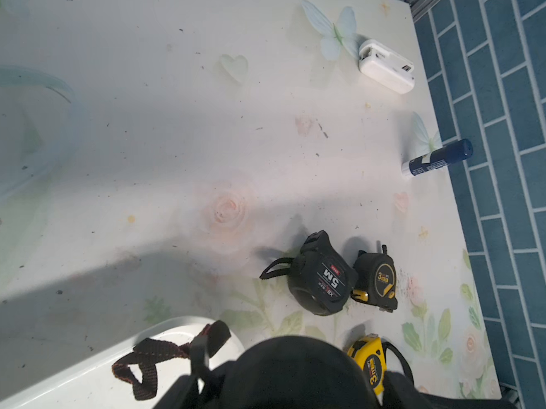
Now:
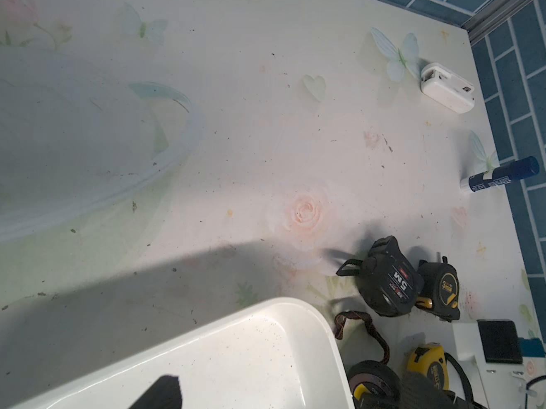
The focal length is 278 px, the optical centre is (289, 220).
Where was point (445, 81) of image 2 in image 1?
[383, 60]
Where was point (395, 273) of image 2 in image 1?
[326, 271]
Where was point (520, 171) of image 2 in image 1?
[454, 154]
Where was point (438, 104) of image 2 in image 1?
[378, 84]
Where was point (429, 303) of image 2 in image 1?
[365, 296]
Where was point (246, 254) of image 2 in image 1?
[154, 265]
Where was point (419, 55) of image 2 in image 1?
[357, 31]
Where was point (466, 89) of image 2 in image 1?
[406, 68]
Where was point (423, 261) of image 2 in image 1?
[362, 252]
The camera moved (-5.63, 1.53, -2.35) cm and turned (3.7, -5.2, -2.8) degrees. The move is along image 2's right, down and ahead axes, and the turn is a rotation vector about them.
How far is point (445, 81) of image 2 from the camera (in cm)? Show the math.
In image 1: (383, 60)
Lens distortion: small, but non-square pixels can throw off triangulation
Depth ≈ 44.1 cm
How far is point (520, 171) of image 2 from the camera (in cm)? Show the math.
In image 1: (454, 154)
Lens distortion: small
Without the rotation = (454, 154) rotated by (-3.7, 5.2, 2.8) degrees = (491, 178)
Parallax in x = 491 − 520 = -29 px
Pixels from centre = 491 − 289 = 202 px
Depth = (focal length × move right − pixels from centre × move ahead) ÷ parallax = (278 × (-5.63) − 202 × (-2.35)) ÷ (-29) = (-1565.14 − (-474.7)) ÷ (-29) = -1090.44 ÷ (-29) = 37.6 cm
